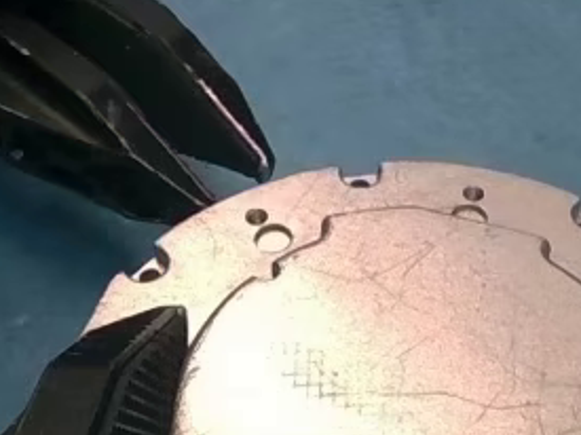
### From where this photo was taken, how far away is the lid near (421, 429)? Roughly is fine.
9 cm

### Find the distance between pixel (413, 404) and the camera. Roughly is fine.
9 cm

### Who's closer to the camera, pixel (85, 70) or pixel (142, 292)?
pixel (142, 292)

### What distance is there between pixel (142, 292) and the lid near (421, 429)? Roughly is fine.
4 cm

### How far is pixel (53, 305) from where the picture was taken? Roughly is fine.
17 cm

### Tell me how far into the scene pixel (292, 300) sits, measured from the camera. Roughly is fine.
10 cm

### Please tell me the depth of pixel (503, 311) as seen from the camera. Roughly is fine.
10 cm

